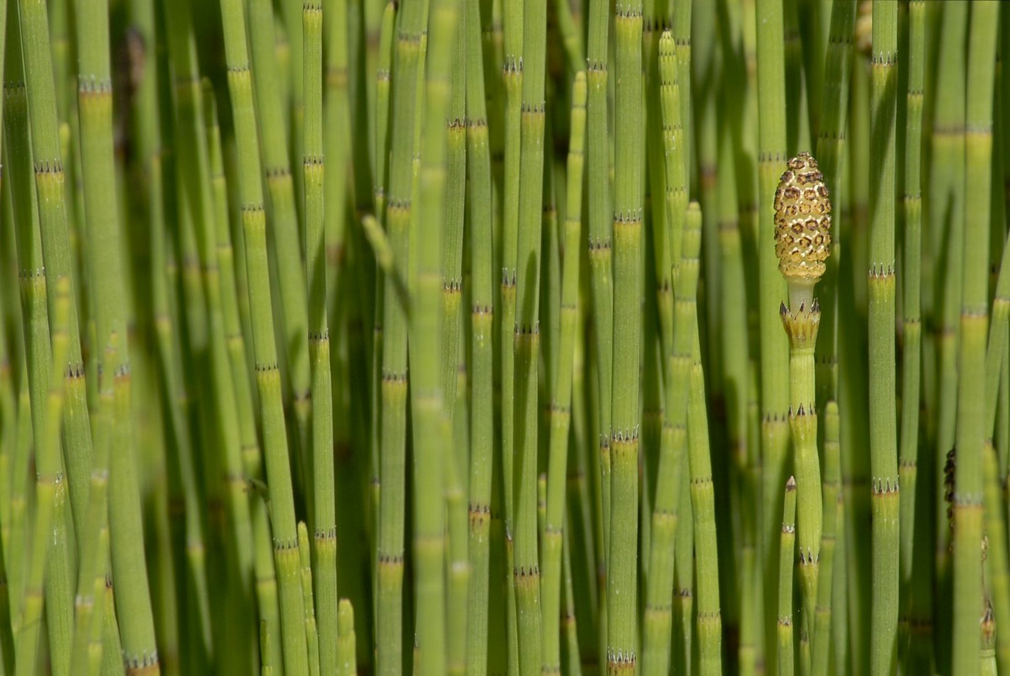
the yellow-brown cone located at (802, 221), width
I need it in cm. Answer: About 0.9 centimetres
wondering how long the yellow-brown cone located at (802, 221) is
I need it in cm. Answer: About 2.0 centimetres
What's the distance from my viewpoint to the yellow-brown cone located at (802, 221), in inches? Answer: About 9.1 inches
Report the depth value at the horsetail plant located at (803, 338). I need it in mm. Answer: About 237 millimetres
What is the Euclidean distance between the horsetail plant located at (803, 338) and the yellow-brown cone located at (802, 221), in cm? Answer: About 1.9 centimetres
